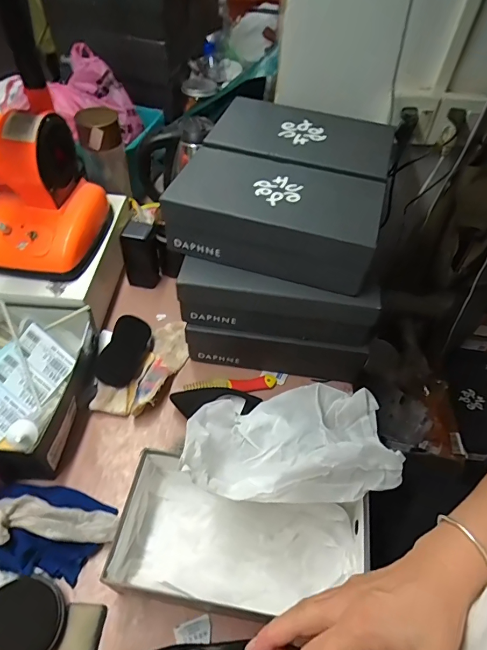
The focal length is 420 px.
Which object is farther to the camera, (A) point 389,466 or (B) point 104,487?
(B) point 104,487

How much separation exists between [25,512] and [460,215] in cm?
92.7

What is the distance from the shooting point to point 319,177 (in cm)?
62.1

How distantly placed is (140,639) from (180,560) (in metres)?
0.092

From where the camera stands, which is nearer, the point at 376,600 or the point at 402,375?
the point at 376,600

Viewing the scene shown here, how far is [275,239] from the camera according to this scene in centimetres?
56.4

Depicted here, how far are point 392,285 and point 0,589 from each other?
3.192ft

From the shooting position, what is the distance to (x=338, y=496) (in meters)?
0.504

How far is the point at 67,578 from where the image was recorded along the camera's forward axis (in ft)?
1.696

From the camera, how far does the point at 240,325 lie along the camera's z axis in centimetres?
65.7

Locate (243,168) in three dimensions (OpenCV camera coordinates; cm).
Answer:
(0.0, -23.0, 61.4)

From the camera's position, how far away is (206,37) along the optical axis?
1.122 m

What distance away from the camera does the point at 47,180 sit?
651mm

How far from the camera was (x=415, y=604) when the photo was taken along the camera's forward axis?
0.292 meters

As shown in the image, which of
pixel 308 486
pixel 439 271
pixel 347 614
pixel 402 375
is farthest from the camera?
pixel 402 375

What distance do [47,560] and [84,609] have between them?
0.075 meters

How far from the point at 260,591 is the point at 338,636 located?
0.808 ft

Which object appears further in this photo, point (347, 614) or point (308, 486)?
point (308, 486)

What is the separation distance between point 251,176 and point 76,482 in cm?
50.8

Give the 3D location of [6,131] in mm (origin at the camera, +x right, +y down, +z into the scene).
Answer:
(-340, -278, 601)

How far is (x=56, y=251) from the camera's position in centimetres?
67.2

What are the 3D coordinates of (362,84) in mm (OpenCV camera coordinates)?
(191, -386, 675)

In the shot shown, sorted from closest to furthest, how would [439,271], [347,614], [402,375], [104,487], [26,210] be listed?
[347,614] → [104,487] → [26,210] → [439,271] → [402,375]
